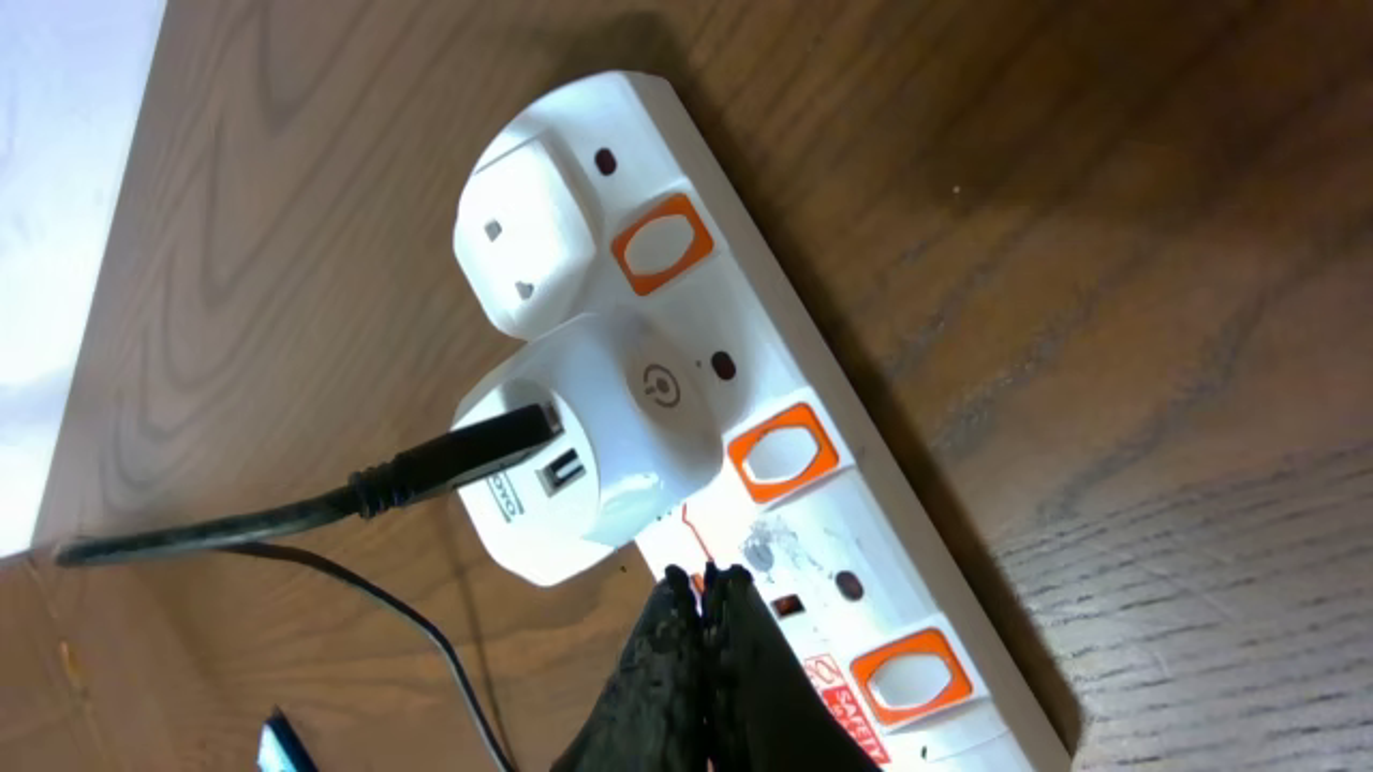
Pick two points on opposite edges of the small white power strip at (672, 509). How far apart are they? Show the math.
True size: about 8.2 cm
Edge pixels: (548, 584), (856, 401)
Apparent size = sqrt((856 - 548)^2 + (584 - 401)^2) = 358 px
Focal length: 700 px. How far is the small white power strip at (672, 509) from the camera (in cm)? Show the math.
Distance from the camera = focal length * true size / apparent size = 700 * 8.2 / 358 = 16.0 cm
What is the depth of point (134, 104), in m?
0.37
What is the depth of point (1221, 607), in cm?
13.0
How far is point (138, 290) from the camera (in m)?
0.44
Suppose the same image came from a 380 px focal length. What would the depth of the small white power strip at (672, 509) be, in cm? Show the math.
Distance from the camera = focal length * true size / apparent size = 380 * 8.2 / 358 = 8.7 cm
